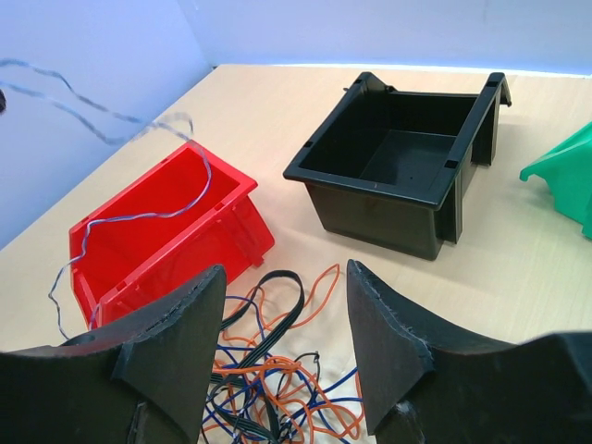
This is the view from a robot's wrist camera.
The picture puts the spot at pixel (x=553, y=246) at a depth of 25.4 cm.
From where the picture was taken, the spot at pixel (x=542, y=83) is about 36.6 cm away.
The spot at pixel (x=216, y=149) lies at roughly 48.7 cm from the camera.
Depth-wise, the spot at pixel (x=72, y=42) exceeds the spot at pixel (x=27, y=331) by 16.4 cm.
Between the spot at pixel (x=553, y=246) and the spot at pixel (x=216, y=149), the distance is 38.7 cm.
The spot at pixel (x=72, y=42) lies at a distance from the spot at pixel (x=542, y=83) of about 62.3 cm.
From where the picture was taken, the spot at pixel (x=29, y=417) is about 4.6 cm away.
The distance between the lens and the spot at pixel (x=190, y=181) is 36.9 cm.
